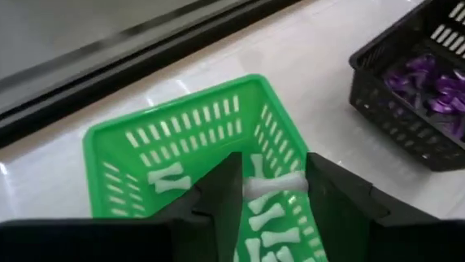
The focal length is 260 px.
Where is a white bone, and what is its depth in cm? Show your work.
Pixel: (275, 212)
Opposite edges: (250, 226), (282, 208)
Apparent size = sqrt((282 - 250)^2 + (226 - 208)^2) = 37 px
Actual size ≈ 2.5 cm
Distance from the camera = focal length * actual size / apparent size = 260 * 2.5 / 37 = 17.6 cm
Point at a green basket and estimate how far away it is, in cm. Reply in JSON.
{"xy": [228, 119], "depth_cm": 18.6}
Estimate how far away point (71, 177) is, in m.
0.192
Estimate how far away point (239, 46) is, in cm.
26.5
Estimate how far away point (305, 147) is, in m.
0.147
